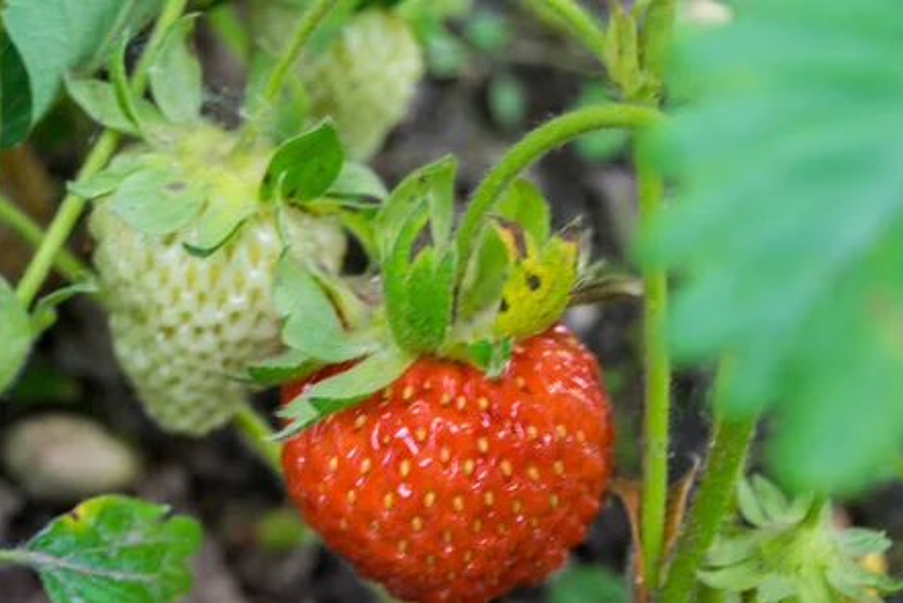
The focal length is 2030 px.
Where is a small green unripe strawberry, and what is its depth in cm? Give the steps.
Pixel: (199, 309)
Edges: (125, 373), (309, 213)
Apparent size = sqrt((309 - 125)**2 + (373 - 213)**2) = 244 px
Actual size ~ 2.3 cm
Distance = focal length * actual size / apparent size = 2030 * 2.3 / 244 = 19.1 cm
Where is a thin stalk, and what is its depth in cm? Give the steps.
Pixel: (652, 397)
Edges: (640, 152), (652, 589)
Apparent size = sqrt((652 - 640)**2 + (589 - 152)**2) = 437 px
Actual size ~ 4.0 cm
Distance = focal length * actual size / apparent size = 2030 * 4.0 / 437 = 18.6 cm
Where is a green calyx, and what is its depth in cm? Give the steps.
Pixel: (207, 156)
Edges: (72, 95), (374, 205)
Apparent size = sqrt((374 - 72)**2 + (205 - 95)**2) = 321 px
Actual size ~ 3.0 cm
Distance = focal length * actual size / apparent size = 2030 * 3.0 / 321 = 19.0 cm
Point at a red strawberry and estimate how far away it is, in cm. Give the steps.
Pixel: (458, 473)
Edges: (307, 522), (609, 424)
Apparent size = sqrt((609 - 307)**2 + (522 - 424)**2) = 318 px
Actual size ~ 2.8 cm
Distance = focal length * actual size / apparent size = 2030 * 2.8 / 318 = 17.9 cm
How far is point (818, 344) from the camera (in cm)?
11.7
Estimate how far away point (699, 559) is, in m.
0.178
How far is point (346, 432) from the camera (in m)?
0.180
